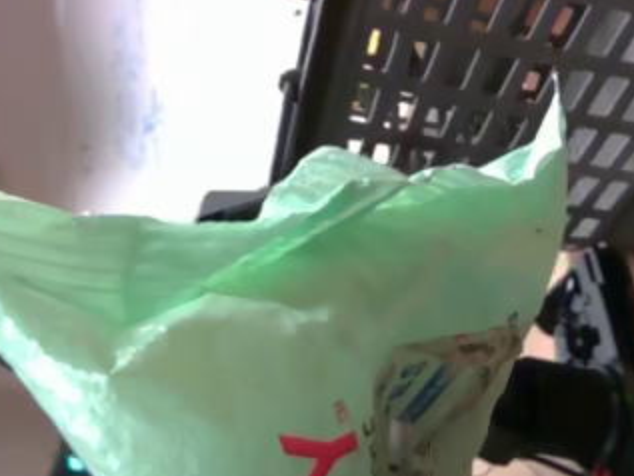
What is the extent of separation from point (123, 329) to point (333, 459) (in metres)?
0.026

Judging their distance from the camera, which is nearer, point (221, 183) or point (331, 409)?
point (331, 409)

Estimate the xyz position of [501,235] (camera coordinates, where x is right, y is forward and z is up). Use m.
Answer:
(0.027, 0.095, 0.000)

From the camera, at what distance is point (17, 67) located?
8.055 feet

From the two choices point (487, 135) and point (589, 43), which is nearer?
point (589, 43)

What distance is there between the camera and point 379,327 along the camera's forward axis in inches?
3.00

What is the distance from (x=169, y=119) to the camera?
2.566 metres

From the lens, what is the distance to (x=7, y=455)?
3540 mm

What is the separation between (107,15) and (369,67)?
7.230 ft

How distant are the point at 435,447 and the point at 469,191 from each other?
3.7 cm

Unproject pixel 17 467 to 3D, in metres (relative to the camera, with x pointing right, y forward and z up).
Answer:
(-1.654, 3.511, -1.264)

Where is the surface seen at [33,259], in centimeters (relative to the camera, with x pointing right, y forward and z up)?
(-3.2, 7.2, -0.2)

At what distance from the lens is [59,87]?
2.496 metres

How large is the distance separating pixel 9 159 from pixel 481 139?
2707 mm

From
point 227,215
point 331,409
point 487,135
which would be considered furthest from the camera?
point 487,135

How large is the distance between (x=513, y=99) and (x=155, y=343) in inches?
13.80

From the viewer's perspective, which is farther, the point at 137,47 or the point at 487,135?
the point at 137,47

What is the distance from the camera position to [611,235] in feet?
1.512

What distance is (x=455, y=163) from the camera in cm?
40.7

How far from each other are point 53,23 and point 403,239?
100.70 inches

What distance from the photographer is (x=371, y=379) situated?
2.74 inches

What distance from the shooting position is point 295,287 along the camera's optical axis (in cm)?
7.5

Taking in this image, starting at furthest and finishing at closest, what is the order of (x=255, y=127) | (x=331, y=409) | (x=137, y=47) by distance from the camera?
(x=255, y=127) → (x=137, y=47) → (x=331, y=409)
